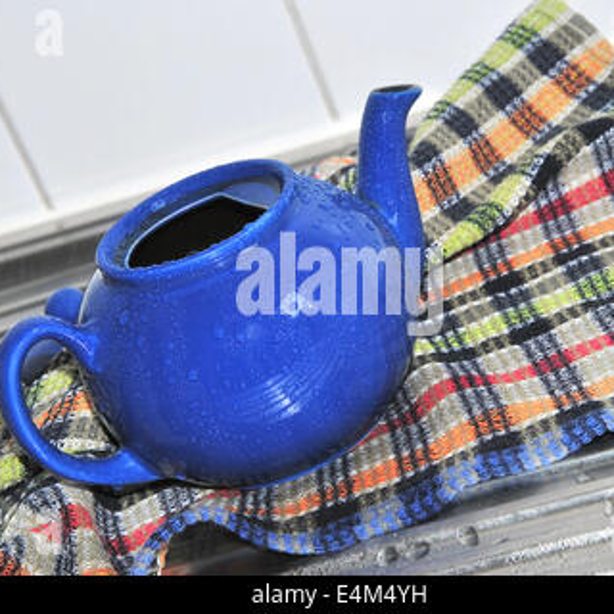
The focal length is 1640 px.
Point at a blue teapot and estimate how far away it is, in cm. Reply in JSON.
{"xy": [236, 321], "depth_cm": 71.5}
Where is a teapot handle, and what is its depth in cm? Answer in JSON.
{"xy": [22, 413], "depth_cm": 73.6}
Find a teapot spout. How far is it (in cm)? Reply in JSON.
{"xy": [390, 162], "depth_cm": 78.5}
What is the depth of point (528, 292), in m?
0.858
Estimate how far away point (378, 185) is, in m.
0.789
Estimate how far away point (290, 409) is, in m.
0.729
